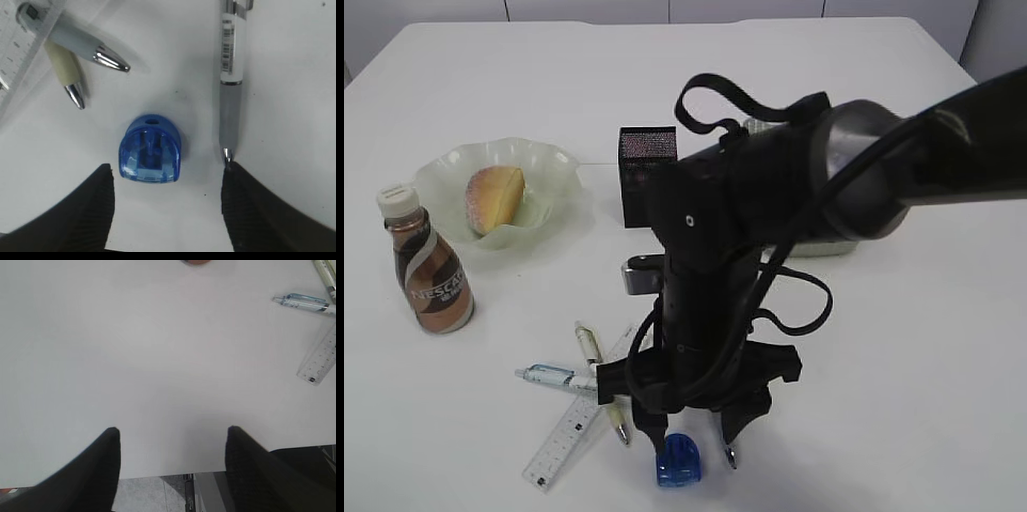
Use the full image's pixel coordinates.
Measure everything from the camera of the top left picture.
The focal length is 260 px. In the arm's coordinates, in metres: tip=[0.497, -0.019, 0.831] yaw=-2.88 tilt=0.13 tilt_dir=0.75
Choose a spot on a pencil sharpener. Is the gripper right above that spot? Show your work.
Pencil sharpener: at (149, 149)
Spot straight below the gripper: (171, 139)
Offset right in the image ≈ -0.012 m
Offset up in the image ≈ -0.007 m
Image right, in the arm's axes = (cos(yaw), sin(yaw)) = (cos(-2.88), sin(-2.88)) = (-0.966, -0.259)
Image up, in the arm's axes = (-sin(yaw), cos(yaw)) = (0.259, -0.966)
Move = offset right × image right + offset up × image up = -0.012 × (-0.966, -0.259) + (-0.007) × (0.259, -0.966) = (0.010, 0.010) m
Target = tip + move = (0.497, -0.019) + (0.010, 0.010) = (0.507, -0.009) m
Distance to move = √(0.010² + 0.010²) = 0.014 m
Lined up (within 0.02 m)? 0.014 < 0.02, so yes
